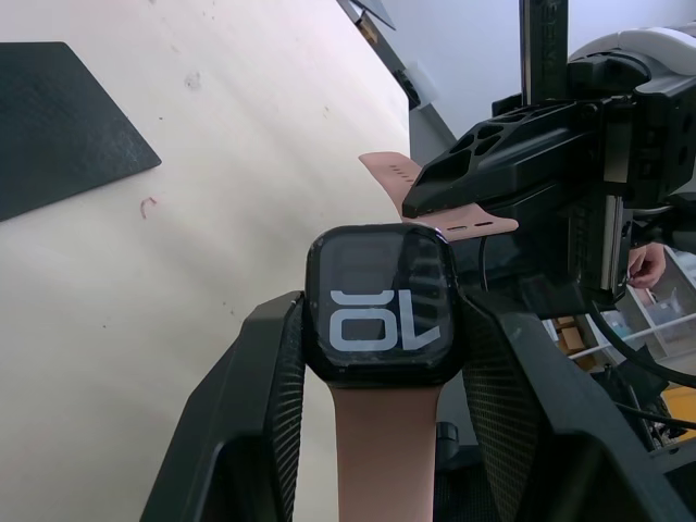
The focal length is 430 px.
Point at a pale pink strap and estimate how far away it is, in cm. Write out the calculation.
Location: (385, 426)
Opposite edges: (337, 454), (434, 454)
Size in the image = 434 - 337 = 97 px
Actual size: about 2.1 cm
Depth = focal length * actual size / size in the image = 430 * 2.1 / 97 = 9.3 cm
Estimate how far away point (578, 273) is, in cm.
15.8
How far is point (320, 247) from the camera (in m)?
0.10
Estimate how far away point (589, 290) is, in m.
0.16
